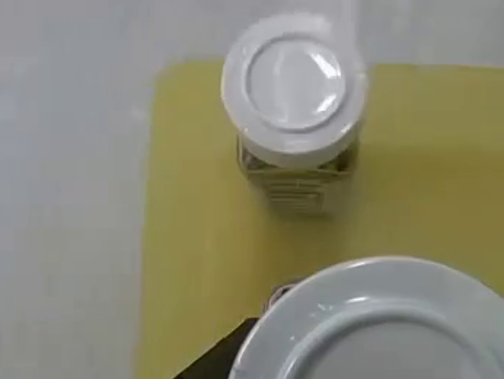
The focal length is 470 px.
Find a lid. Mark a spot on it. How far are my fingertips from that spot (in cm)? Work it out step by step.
Where the fingertips would meet: pixel (364, 343), depth ≈ 11.0 cm
Lid: pixel (293, 82), depth ≈ 14.7 cm
Ahead = object depth - fingertip depth = 14.7 - 11.0 = 3.7 cm
Right of the fingertips ≈ -1.9 cm
Down from the fingertips ≈ -7.5 cm
Distance = √(ahead² + right² + down²) = √(3.7² + (-1.9)² + (-7.5)²) = 8.6 cm
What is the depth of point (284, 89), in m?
0.15
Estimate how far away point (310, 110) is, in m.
0.15
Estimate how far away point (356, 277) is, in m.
0.07
